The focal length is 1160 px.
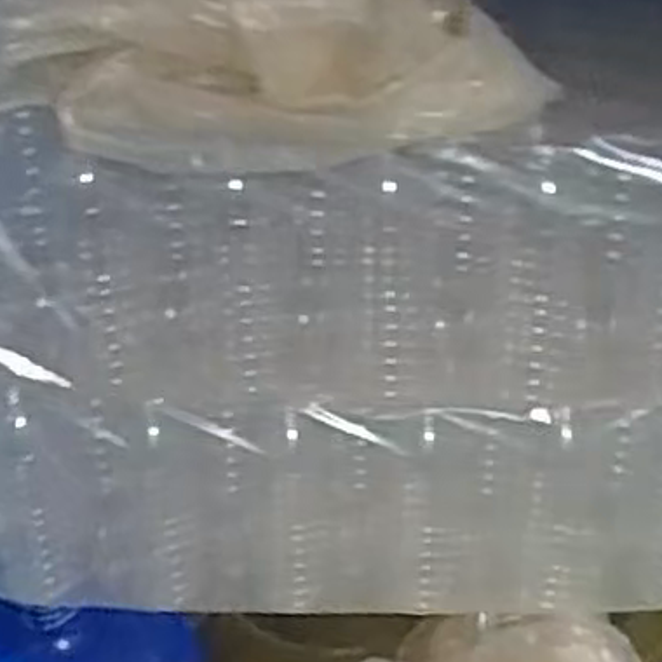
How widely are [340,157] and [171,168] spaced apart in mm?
117

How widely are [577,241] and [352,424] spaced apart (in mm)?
208

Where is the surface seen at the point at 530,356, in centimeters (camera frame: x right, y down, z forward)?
(14.7, 1.9, 88.0)

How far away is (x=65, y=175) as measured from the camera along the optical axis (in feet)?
2.588

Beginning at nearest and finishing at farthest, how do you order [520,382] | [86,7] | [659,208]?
[86,7]
[659,208]
[520,382]

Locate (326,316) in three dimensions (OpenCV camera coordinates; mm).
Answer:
(-4, -12, 904)

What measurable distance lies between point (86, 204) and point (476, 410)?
32.3cm

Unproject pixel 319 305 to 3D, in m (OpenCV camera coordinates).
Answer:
(-0.010, -0.020, 0.906)

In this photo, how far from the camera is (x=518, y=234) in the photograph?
82.3 centimetres

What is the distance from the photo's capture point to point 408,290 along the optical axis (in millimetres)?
904

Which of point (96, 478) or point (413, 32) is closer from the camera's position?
point (413, 32)

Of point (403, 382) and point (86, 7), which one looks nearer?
point (86, 7)

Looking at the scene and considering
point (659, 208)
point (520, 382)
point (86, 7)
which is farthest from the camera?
point (520, 382)

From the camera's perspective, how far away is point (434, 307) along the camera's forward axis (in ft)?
3.020

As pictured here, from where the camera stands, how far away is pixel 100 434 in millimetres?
876

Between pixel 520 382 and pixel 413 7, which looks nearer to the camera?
pixel 413 7

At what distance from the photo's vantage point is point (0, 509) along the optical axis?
0.905 m

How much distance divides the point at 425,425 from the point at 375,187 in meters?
0.196

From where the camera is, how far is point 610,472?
37.32 inches

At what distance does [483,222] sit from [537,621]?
0.404 metres

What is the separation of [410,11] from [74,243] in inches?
11.70

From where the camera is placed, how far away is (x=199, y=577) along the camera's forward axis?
93.4cm

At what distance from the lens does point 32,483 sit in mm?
897
